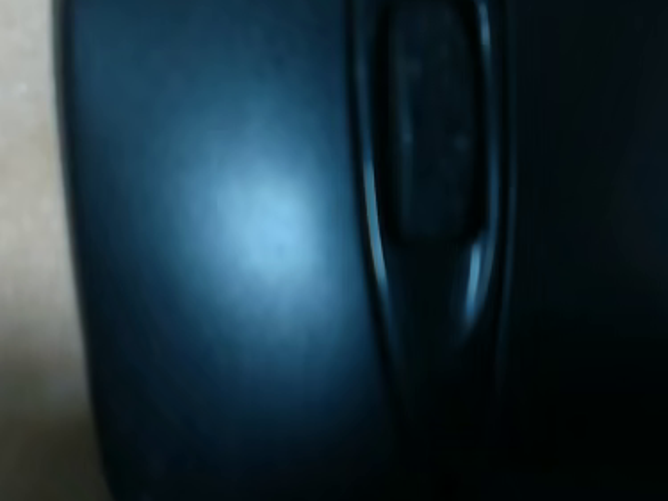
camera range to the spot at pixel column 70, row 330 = 4.9 in.
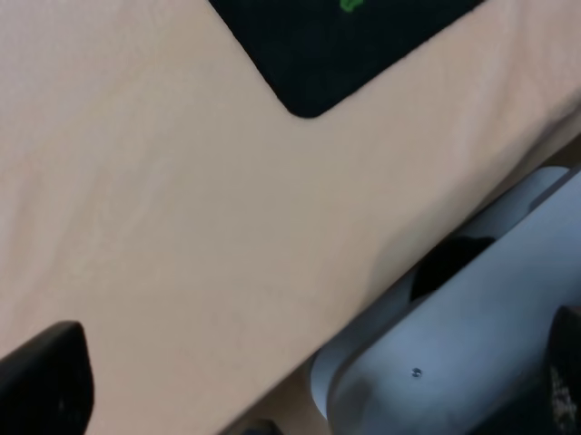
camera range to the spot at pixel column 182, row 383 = 13.4 in.
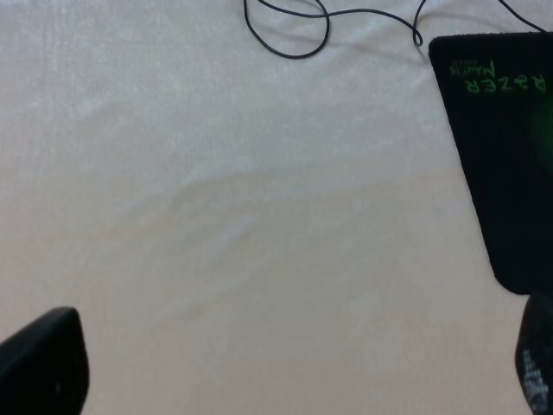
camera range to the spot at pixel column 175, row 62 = 17.9 in.
